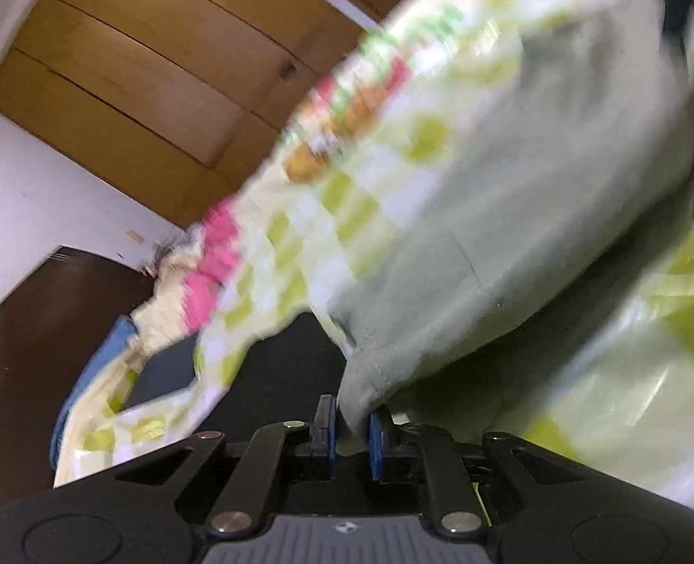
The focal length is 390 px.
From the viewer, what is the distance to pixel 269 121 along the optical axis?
2167 millimetres

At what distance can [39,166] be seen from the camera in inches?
66.06

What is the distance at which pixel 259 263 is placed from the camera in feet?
2.052

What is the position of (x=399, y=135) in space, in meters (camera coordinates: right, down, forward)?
(0.059, -0.165, 0.415)

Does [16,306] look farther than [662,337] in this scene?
Yes

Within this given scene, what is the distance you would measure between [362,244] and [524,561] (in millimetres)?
317

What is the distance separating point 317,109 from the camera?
1.045m

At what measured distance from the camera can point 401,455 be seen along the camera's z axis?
0.302 ft

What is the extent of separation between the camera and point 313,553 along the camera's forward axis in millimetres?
50

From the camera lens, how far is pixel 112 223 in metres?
1.835

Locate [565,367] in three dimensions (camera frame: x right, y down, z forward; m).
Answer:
(0.084, 0.032, 0.131)

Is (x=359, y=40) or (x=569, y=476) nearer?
(x=569, y=476)

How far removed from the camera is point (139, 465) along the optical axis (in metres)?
0.071

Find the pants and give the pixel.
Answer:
[472,243]

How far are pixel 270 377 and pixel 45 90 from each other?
8.865 ft

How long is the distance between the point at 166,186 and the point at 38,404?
183.6 centimetres

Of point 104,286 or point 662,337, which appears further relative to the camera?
point 104,286

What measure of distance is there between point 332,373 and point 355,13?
298.4cm
